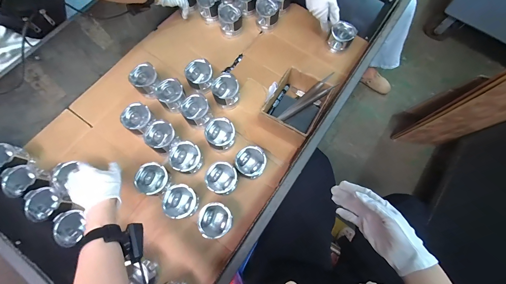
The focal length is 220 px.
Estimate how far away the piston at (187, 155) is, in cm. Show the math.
Edge pixels: (168, 157), (202, 157)
Real size ≈ 9.7 cm
Size in pixels = 202 - 168 = 34 px
Depth = focal length · real size / size in pixels = 220 · 9.7 / 34 = 62.8 cm
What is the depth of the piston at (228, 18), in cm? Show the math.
Edge pixels: (230, 3), (230, 37)
Real size ≈ 12.0 cm
Size in pixels = 37 - 3 = 34 px
Depth = focal length · real size / size in pixels = 220 · 12.0 / 34 = 77.6 cm
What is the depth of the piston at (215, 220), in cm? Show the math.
Edge pixels: (214, 202), (214, 239)
Real size ≈ 9.7 cm
Size in pixels = 239 - 202 = 37 px
Depth = focal length · real size / size in pixels = 220 · 9.7 / 37 = 57.7 cm
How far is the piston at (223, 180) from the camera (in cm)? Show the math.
Edge pixels: (204, 178), (237, 178)
Real size ≈ 9.3 cm
Size in pixels = 237 - 204 = 33 px
Depth = focal length · real size / size in pixels = 220 · 9.3 / 33 = 62.0 cm
